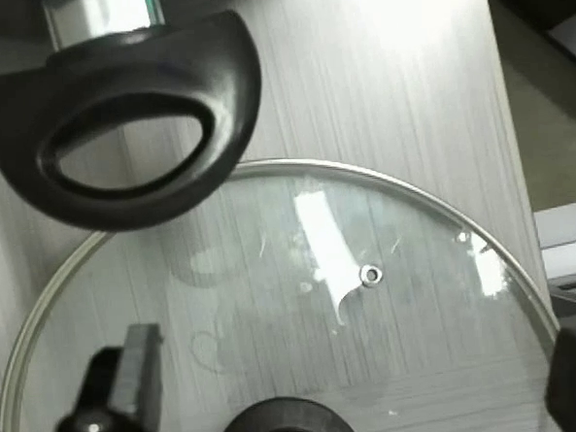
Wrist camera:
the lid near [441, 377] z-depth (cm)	30.7
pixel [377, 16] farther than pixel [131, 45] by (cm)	10.0
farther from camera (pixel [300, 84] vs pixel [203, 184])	pixel [300, 84]
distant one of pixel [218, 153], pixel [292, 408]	pixel [292, 408]
